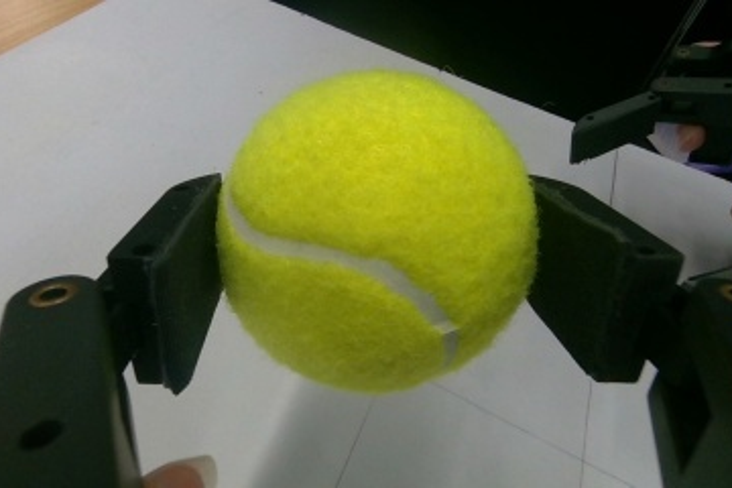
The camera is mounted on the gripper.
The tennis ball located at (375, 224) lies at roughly 7.1 cm from the camera.
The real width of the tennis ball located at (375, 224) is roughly 6.2 cm.
